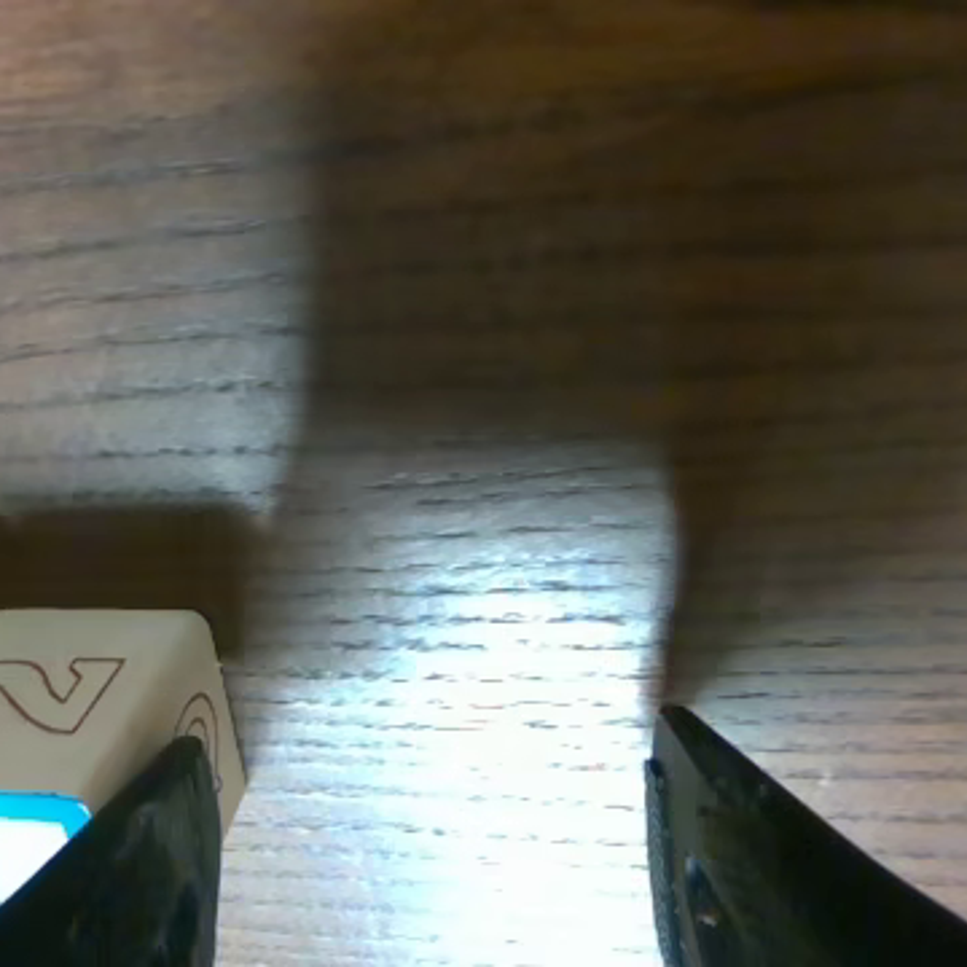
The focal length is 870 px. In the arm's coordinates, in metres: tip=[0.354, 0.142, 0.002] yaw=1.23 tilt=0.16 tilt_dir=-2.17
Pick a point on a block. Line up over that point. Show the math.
Block: pixel (68, 688)
Going straight down, the gripper lands at: (423, 724)
Offset right in the picture ≈ -0.037 m
Offset up in the picture ≈ 0.011 m
Picture right, in the arm's axes = (cos(yaw), sin(yaw)) = (cos(1.23), sin(1.23)) = (0.334, 0.942)
Picture up, in the arm's axes = (-sin(yaw), cos(yaw)) = (-0.942, 0.334)
Move = offset right × picture right + offset up × picture up = -0.037 × (0.334, 0.942) + 0.011 × (-0.942, 0.334) = (-0.023, -0.031) m
Target = tip + move = (0.354, 0.142) + (-0.023, -0.031) = (0.331, 0.111) m
Distance to move = √((-0.023)² + (-0.031)²) = 0.039 m
Already lined up (within 0.02 m)? 0.039 ≥ 0.02, so no
